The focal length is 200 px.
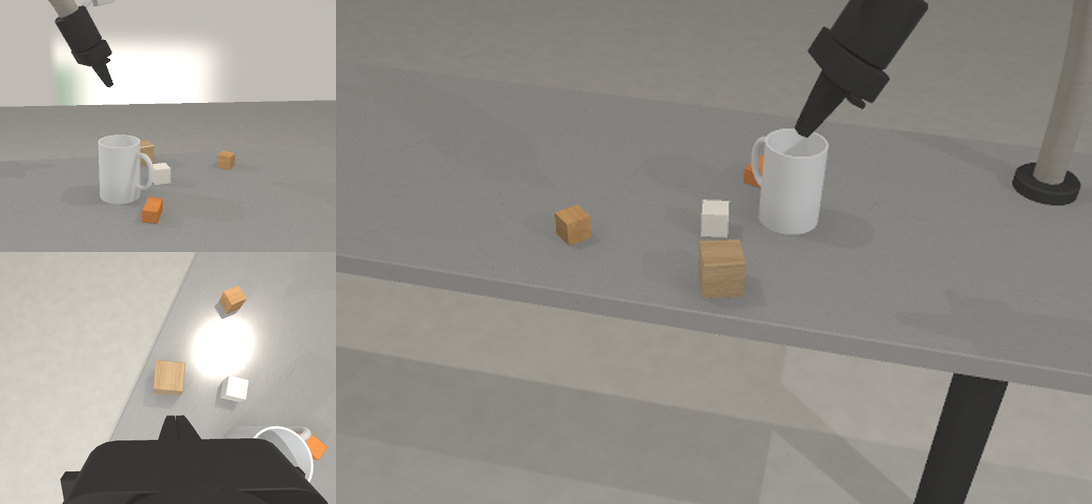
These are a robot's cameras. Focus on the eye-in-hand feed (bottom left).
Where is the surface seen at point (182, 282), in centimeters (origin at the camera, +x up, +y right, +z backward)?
(66.9, 10.1, -140.9)

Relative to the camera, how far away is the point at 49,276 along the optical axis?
54.56 inches

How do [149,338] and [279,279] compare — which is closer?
[279,279]

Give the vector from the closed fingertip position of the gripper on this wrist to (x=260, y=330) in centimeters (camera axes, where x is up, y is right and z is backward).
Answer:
(13.0, 17.8, -23.8)

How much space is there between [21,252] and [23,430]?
48.84 inches

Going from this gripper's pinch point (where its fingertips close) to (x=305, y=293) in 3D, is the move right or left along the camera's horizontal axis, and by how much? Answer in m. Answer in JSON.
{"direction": "right", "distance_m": 0.285}

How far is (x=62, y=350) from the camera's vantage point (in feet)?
4.14

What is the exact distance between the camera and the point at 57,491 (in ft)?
3.53

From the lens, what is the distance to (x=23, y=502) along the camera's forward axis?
1058mm

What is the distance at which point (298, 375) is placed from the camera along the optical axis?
0.38 m

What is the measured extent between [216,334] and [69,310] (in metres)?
1.25

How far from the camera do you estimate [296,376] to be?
1.253 ft

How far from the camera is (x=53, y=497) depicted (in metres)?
1.07

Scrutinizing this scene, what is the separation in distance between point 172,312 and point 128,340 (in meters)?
0.93

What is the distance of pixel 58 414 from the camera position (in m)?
1.17

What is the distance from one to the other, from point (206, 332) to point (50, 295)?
4.493 feet

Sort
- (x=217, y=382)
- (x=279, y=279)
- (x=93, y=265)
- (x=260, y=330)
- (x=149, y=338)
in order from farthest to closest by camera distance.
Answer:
(x=93, y=265) → (x=149, y=338) → (x=279, y=279) → (x=260, y=330) → (x=217, y=382)

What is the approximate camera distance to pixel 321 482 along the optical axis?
33.9cm

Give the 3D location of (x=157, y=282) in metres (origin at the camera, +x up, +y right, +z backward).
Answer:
(0.666, -0.075, -1.402)

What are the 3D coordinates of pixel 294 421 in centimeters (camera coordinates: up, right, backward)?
(-7.8, 22.8, -36.2)

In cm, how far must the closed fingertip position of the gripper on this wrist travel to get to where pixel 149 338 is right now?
118.1

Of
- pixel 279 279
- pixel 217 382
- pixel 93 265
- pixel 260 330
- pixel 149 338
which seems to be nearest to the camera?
pixel 217 382

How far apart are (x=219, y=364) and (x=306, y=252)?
34.1cm

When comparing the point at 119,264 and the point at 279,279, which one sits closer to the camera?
the point at 279,279

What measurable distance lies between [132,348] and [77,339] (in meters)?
0.35

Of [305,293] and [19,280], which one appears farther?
[19,280]
